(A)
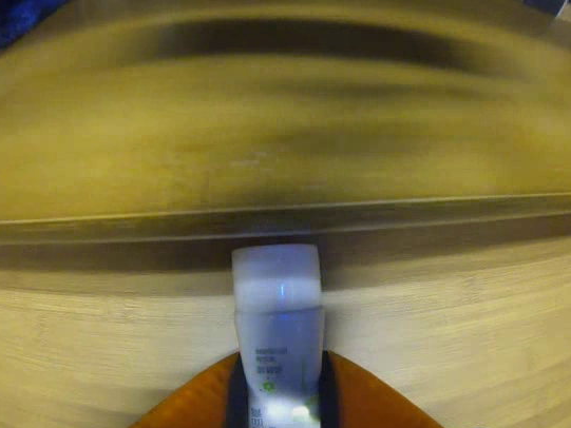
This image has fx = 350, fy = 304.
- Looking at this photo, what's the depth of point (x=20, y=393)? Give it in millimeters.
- 135 mm
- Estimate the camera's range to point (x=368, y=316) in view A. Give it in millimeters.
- 156 mm
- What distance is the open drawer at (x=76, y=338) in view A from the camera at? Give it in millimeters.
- 152 mm
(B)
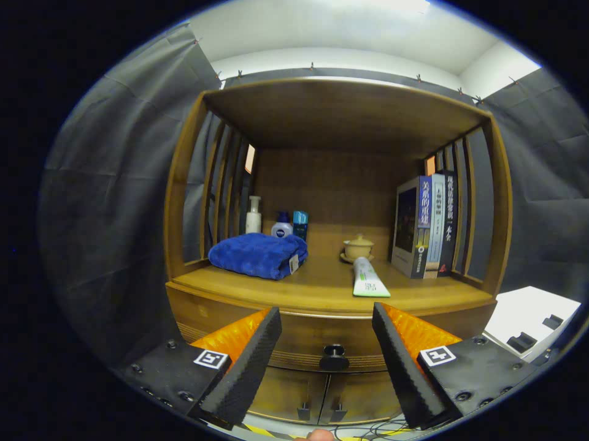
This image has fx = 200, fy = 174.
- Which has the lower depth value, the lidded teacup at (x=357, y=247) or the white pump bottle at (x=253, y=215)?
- The lidded teacup
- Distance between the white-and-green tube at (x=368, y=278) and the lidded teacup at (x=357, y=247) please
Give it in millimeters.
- 186 mm
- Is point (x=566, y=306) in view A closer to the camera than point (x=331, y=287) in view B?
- Yes
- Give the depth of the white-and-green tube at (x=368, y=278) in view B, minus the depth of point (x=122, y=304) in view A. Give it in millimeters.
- 150 mm
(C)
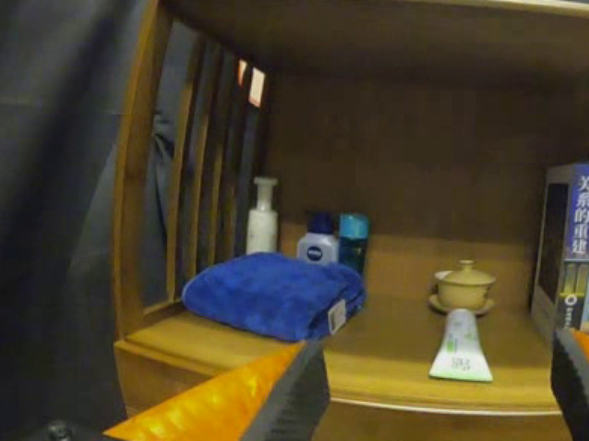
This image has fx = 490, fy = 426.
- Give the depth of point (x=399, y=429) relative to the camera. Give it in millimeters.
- 403 mm
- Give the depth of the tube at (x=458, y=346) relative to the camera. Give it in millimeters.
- 479 mm
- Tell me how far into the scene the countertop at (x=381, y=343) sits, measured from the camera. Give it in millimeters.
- 554 mm
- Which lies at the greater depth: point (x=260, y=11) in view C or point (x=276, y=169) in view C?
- Point (x=276, y=169) in view C
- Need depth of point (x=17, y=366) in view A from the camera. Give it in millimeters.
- 141 mm
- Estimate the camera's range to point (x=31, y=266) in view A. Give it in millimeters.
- 166 mm
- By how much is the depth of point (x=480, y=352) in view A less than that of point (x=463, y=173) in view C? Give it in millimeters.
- 571 mm
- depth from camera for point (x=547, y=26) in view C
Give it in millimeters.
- 385 mm
